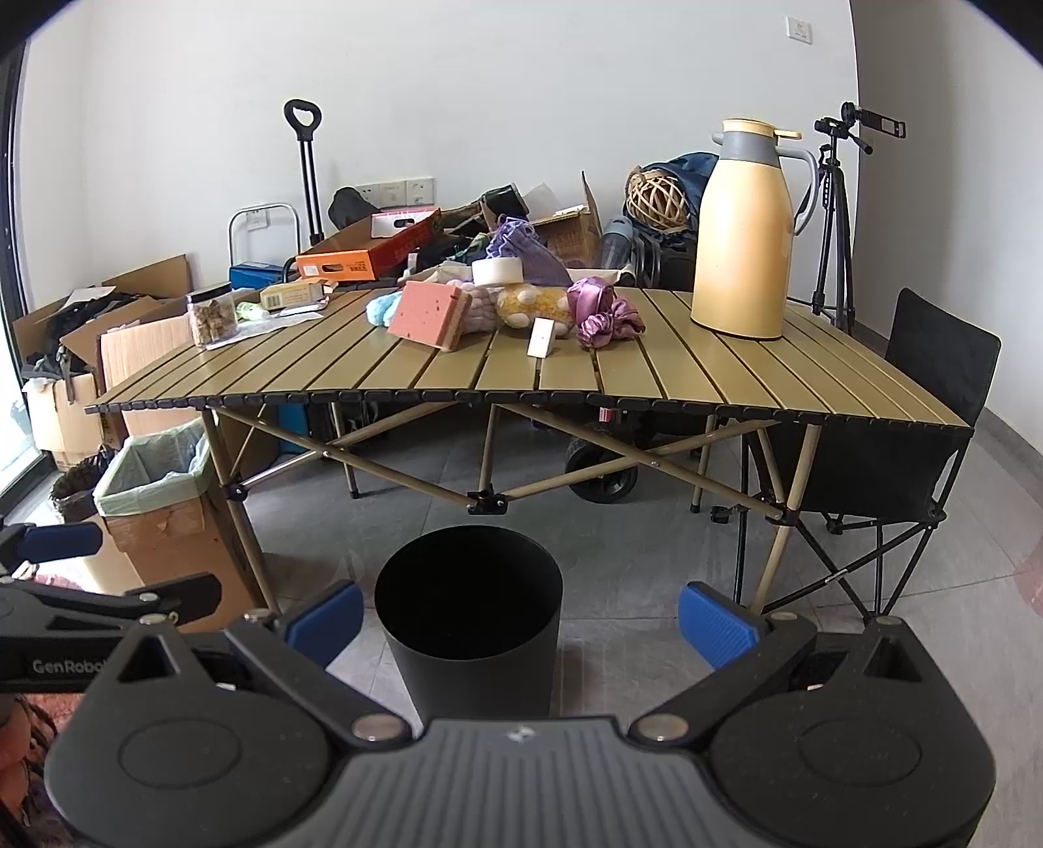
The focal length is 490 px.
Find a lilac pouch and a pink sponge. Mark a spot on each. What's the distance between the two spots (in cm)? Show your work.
Lilac pouch: pixel (525, 252), depth ~ 53.9 cm
Pink sponge: pixel (427, 315), depth ~ 52.7 cm
Offset in the image plane ~ 14.0 cm
Depth offset = 53.9 - 52.7 = 1.2 cm
Total distance = sqrt(offset in the image plane**2 + depth offset**2) = sqrt(14.0**2 + 1.2**2) = 14.1 cm
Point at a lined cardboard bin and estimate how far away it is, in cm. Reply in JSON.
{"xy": [163, 496], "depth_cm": 60.3}
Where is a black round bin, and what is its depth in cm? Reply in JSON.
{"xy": [471, 623], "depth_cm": 70.0}
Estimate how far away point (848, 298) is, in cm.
111.1
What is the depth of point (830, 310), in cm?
116.5
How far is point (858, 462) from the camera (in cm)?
69.0
